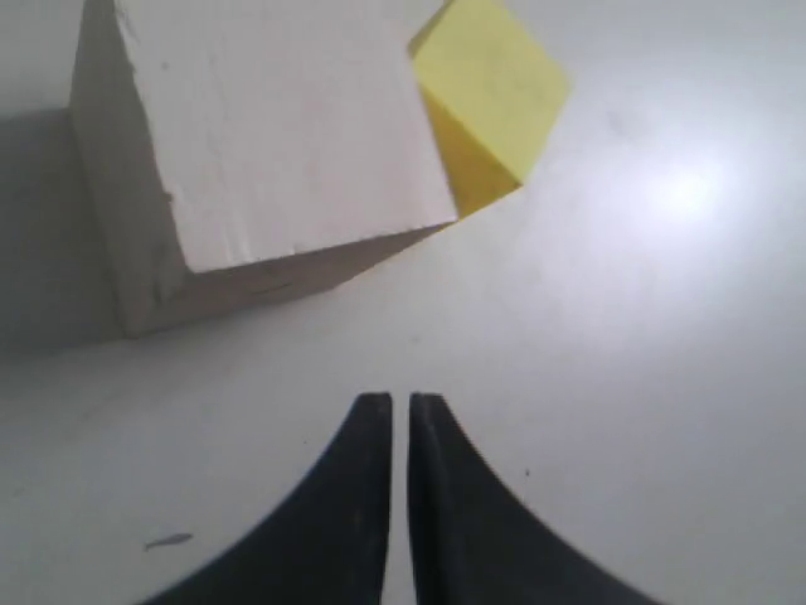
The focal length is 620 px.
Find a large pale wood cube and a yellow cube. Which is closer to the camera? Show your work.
Large pale wood cube: pixel (258, 148), depth ~ 14.8 cm
Yellow cube: pixel (494, 88), depth ~ 22.6 cm
Depths: 14.8 < 22.6
Closer to the camera: large pale wood cube
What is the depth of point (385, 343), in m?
0.249
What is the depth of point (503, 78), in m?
0.231
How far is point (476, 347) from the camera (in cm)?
27.3
